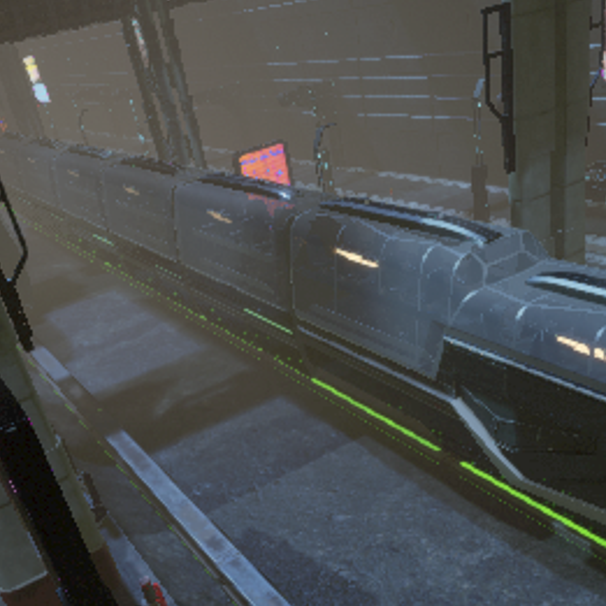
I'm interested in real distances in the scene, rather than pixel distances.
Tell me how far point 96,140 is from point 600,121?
6389 centimetres

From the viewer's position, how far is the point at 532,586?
14.4 m

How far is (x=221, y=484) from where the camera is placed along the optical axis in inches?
792

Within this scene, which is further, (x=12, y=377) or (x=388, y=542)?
(x=388, y=542)

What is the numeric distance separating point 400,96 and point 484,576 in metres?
32.8

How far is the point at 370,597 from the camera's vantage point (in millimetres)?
14863

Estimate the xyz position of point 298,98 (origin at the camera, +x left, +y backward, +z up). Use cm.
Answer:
(23, -4721, 1119)

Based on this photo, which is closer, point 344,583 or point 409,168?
point 344,583

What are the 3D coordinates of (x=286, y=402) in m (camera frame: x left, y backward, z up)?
(0.51, -23.94, -3.36)

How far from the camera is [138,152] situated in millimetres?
72433

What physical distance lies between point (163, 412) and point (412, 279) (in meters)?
10.2

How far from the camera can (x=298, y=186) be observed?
47244 mm

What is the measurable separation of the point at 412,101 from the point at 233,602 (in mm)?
32591

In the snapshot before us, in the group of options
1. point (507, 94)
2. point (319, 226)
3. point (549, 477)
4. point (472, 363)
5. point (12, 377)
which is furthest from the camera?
point (319, 226)

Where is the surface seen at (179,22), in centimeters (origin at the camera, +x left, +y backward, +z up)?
(950, -6434, 2068)

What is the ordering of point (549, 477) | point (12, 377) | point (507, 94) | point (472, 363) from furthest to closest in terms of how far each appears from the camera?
point (507, 94)
point (472, 363)
point (549, 477)
point (12, 377)

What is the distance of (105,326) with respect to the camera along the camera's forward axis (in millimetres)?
34010

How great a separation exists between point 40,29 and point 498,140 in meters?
20.6

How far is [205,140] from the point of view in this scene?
222ft

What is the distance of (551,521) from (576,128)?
30.5ft

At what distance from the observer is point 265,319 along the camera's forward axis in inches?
932

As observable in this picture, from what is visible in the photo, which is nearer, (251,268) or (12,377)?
(12,377)

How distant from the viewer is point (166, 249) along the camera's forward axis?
31.9 meters
